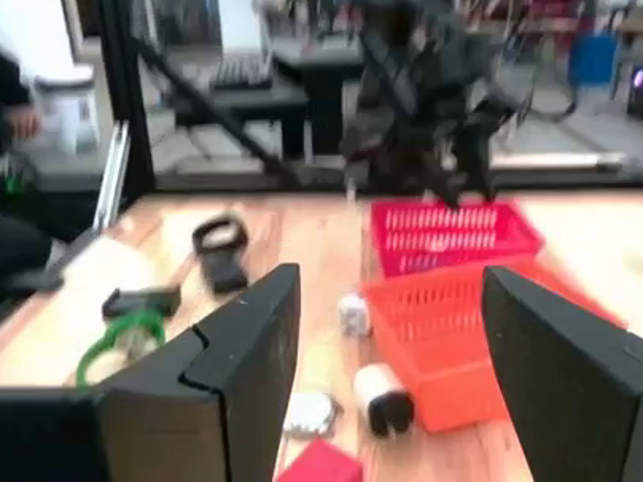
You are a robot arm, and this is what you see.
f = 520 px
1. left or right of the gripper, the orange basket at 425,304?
right
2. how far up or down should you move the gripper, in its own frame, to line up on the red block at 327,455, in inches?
7.4 down
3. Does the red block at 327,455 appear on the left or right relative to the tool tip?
left
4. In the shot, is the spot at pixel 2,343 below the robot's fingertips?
yes
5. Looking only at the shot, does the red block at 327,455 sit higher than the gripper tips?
no
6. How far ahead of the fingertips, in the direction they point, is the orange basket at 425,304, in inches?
10.5
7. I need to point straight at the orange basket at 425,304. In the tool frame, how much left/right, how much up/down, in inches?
2.2 right and 6.8 down
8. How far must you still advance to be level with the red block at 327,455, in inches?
5.2
